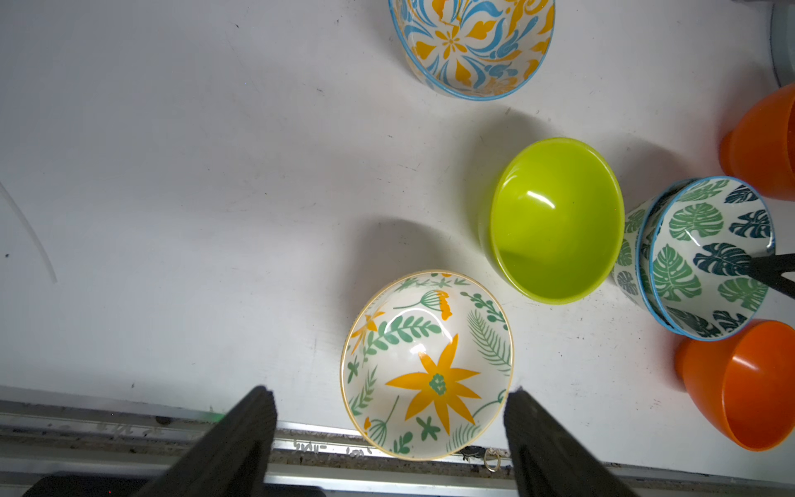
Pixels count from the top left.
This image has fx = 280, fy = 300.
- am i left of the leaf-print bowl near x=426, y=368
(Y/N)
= Y
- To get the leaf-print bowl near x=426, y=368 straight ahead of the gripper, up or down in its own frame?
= down
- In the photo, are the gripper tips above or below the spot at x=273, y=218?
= below
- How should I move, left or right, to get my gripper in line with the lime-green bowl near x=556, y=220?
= right
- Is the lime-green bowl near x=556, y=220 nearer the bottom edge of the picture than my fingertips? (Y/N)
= N
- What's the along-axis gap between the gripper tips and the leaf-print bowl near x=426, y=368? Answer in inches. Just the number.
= 3.9
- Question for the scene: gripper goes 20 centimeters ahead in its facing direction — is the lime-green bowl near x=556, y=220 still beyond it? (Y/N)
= N
